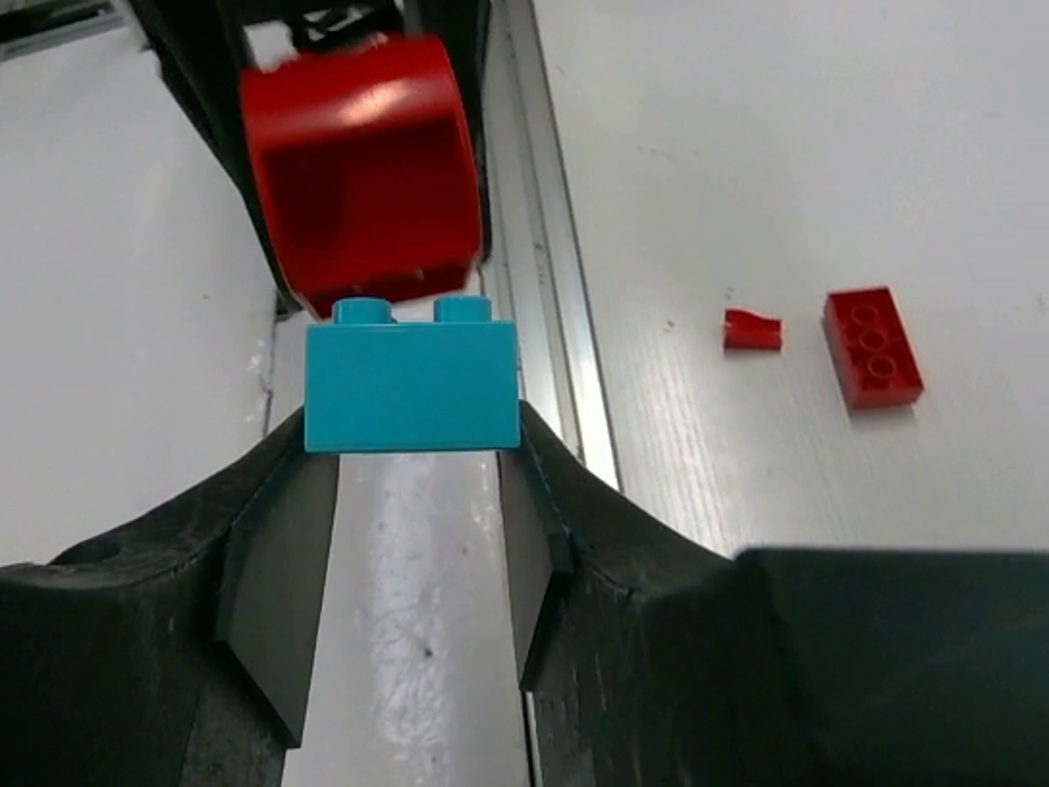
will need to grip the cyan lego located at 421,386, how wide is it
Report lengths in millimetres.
Maybe 19 millimetres.
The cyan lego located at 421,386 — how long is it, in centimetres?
Approximately 3.2 centimetres.
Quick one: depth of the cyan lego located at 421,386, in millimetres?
That's 115 millimetres.
